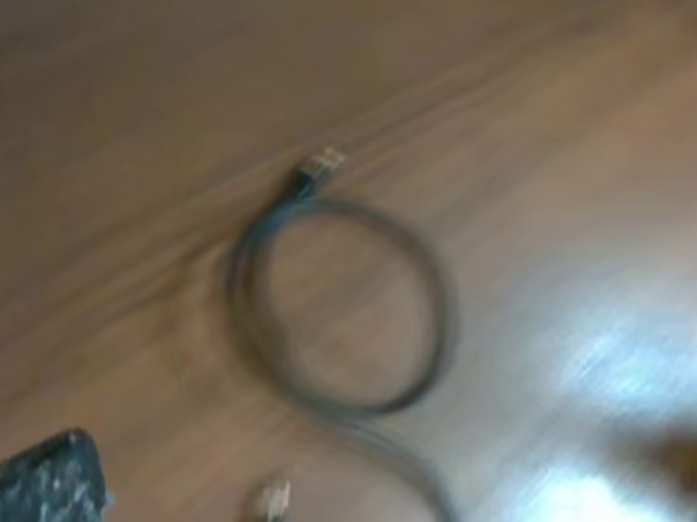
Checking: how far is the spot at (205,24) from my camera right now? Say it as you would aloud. Thirty-nine centimetres.
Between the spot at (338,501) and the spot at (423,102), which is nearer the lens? The spot at (338,501).
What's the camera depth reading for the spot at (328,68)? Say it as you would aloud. Forty centimetres.
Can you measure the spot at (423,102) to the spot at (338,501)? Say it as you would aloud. Twenty-five centimetres.
